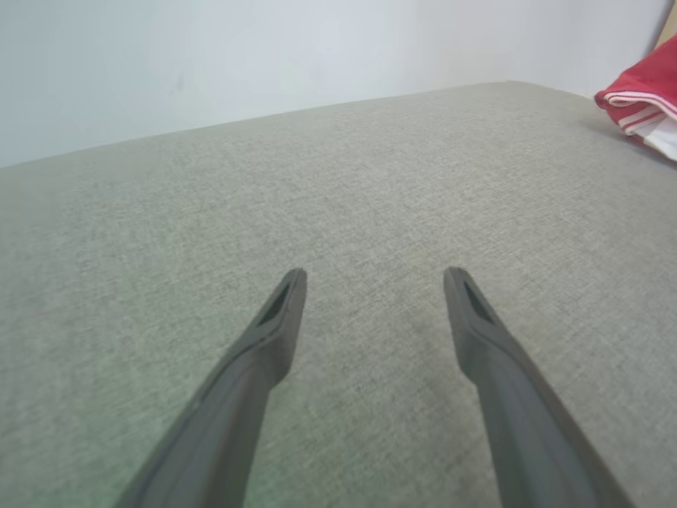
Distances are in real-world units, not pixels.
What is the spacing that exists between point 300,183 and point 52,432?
15.2 centimetres

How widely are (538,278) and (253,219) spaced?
0.14 metres

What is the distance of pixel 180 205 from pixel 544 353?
0.18 metres

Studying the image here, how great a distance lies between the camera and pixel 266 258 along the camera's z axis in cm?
15.1

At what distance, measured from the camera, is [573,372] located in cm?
11.1

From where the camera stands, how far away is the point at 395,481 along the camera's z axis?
3.45 inches

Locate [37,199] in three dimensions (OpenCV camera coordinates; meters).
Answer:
(-0.160, -0.029, 0.191)

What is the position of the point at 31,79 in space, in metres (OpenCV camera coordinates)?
(-0.318, -0.181, 0.373)

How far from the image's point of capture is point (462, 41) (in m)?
0.61

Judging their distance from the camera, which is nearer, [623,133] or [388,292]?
[388,292]

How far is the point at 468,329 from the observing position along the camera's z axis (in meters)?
0.08

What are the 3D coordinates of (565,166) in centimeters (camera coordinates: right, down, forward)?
(16.4, -6.4, 23.2)

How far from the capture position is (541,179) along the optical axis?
0.706 feet

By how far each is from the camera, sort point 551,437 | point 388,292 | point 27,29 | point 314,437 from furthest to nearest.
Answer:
point 27,29 > point 388,292 > point 314,437 > point 551,437

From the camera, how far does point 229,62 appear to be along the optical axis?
459 mm

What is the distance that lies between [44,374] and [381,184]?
17.0cm

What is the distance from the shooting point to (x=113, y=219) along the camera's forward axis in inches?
6.79

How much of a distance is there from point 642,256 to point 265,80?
0.48m

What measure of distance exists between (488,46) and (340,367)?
74.1 cm

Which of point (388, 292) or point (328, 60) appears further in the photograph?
point (328, 60)

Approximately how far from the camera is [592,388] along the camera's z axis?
10.6cm

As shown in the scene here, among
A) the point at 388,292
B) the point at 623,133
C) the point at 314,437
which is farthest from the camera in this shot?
the point at 623,133

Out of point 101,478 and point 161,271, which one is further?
point 161,271
